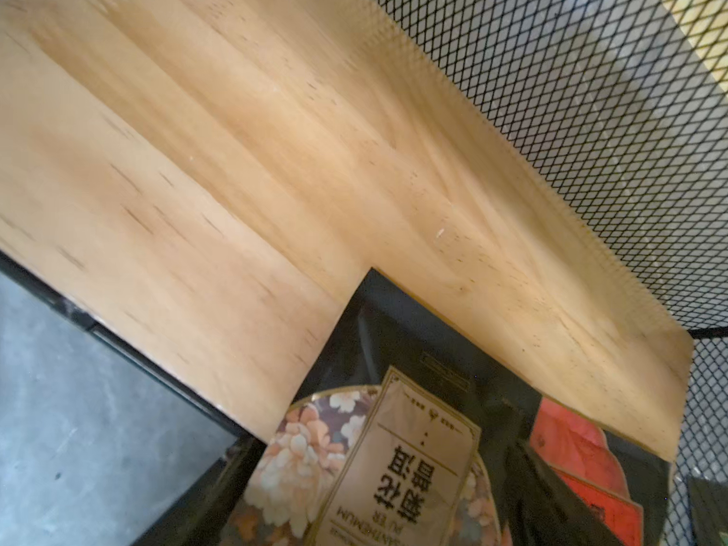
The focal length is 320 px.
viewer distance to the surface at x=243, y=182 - 11.6 cm.
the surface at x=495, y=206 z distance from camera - 15.0 cm.
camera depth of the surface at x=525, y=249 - 14.9 cm.
